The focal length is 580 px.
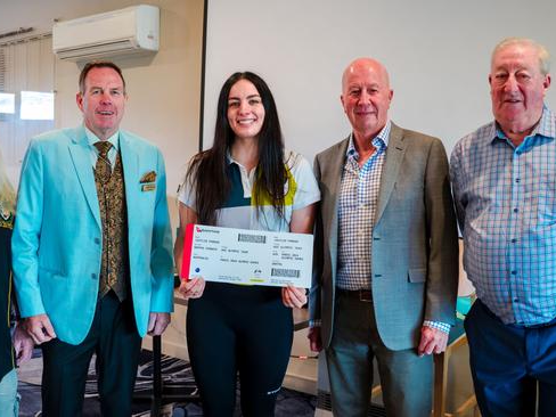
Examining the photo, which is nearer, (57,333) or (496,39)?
(57,333)

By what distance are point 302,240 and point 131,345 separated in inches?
28.9

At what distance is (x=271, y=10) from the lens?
3.59m

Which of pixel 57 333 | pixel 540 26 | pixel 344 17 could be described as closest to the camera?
pixel 57 333

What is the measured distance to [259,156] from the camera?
2017 millimetres

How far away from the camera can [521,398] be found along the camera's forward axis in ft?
6.01

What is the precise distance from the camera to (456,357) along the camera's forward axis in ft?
10.7

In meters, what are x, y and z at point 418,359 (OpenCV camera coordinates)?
(0.47, 0.50, 1.94)

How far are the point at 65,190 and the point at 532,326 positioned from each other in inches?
60.6

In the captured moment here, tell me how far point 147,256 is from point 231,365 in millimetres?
485

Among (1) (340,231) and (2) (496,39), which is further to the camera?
(2) (496,39)

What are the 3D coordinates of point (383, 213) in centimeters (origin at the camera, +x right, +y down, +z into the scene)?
(34, 2, 190)

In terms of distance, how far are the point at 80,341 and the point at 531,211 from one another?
1.49 m

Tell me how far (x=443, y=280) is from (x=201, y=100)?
250 cm

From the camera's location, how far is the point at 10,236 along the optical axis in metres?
1.86

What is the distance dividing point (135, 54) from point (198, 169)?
2.75 metres

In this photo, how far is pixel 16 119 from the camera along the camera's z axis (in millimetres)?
5633

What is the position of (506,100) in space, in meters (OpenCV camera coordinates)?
(0.69, -0.32, 1.78)

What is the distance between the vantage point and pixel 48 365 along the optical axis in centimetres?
193

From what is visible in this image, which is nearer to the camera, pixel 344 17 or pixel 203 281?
pixel 203 281

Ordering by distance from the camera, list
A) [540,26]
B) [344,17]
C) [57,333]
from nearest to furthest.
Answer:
[57,333] < [540,26] < [344,17]

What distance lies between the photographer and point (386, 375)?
1.96 metres

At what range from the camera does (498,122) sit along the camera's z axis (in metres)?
1.85
